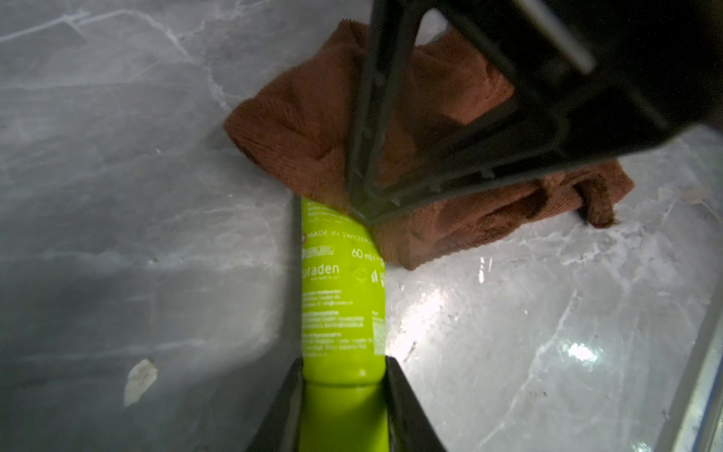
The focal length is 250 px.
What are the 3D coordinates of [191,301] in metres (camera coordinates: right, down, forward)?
(-0.060, 0.026, 0.094)

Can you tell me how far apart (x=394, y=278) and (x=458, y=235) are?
33 millimetres

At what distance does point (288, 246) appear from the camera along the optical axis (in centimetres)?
10.6

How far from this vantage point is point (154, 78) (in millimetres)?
108

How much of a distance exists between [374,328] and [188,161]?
0.097 metres

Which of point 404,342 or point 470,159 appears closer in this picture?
point 470,159

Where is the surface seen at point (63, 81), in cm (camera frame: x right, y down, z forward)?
(-11.3, -5.4, 9.9)

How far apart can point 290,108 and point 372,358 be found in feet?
0.296

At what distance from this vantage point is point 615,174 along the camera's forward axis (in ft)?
0.468

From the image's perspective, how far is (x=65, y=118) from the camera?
0.097m

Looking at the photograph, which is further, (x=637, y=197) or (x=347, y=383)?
(x=637, y=197)

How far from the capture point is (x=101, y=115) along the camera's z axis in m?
0.100

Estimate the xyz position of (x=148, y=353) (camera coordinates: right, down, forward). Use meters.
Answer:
(-0.071, 0.042, 0.088)

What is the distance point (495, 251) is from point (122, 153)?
0.172 metres

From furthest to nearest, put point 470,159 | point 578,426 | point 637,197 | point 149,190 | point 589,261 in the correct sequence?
point 637,197 → point 589,261 → point 578,426 → point 149,190 → point 470,159

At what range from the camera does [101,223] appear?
9.2cm

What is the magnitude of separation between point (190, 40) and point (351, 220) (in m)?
0.108

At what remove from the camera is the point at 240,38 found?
12.1 centimetres

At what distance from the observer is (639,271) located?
0.155 metres

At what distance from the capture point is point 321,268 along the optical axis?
9.3 cm

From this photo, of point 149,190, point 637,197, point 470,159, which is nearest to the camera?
point 470,159

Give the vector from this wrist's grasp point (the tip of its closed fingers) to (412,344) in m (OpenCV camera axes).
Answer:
(0.027, -0.002, 0.015)

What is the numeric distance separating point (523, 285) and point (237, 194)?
146 millimetres

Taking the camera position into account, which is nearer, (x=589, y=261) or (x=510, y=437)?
(x=510, y=437)

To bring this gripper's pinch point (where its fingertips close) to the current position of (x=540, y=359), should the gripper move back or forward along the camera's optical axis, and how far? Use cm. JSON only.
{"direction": "forward", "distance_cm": 3.0}

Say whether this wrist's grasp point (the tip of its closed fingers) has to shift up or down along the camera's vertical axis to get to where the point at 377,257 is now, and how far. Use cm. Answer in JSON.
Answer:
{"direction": "up", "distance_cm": 3.9}

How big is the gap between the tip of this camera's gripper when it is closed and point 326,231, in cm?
5.0
